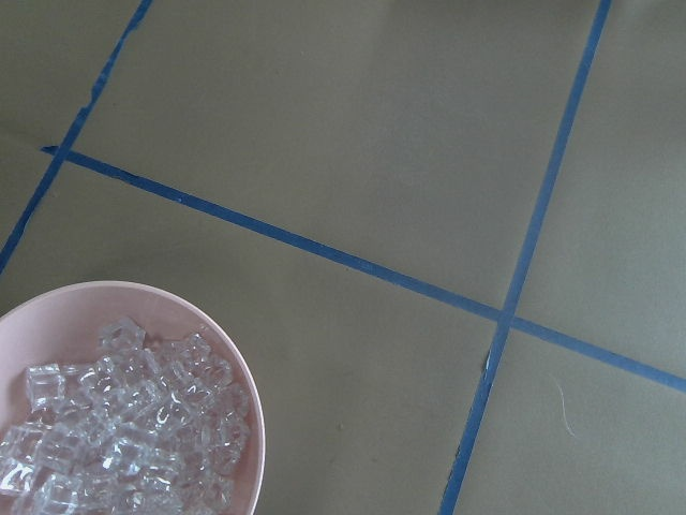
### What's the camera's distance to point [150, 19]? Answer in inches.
About 18.1 inches

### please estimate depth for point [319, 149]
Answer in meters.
About 0.432 meters

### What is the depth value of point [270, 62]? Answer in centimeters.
About 45.0 centimeters

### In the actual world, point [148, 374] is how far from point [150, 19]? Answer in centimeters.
About 32.5 centimeters

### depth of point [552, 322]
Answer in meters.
About 0.401 meters

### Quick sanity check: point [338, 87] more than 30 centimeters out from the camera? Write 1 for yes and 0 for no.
1

